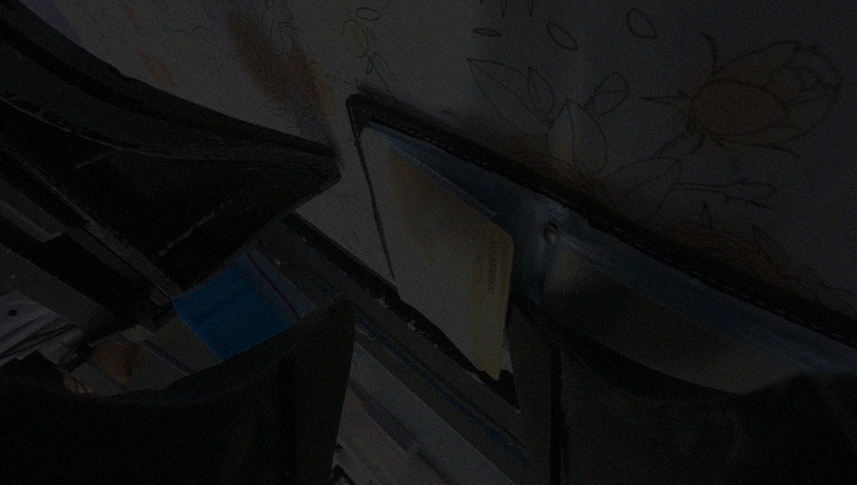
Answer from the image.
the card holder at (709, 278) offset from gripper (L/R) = 0.058 m right
